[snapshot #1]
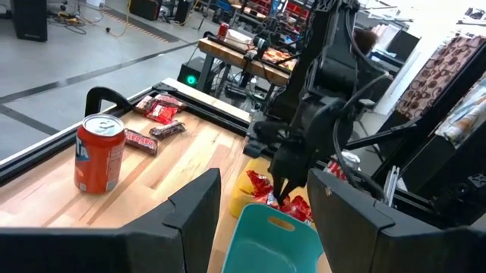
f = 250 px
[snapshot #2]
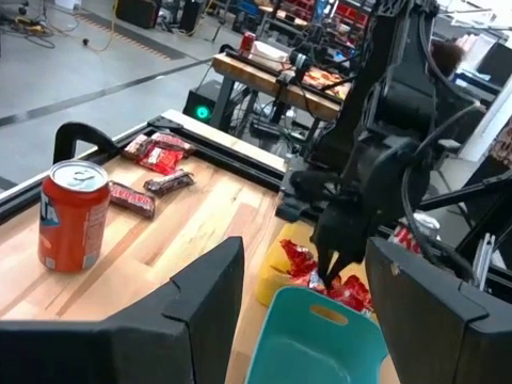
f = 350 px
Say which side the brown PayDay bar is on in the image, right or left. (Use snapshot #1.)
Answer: left
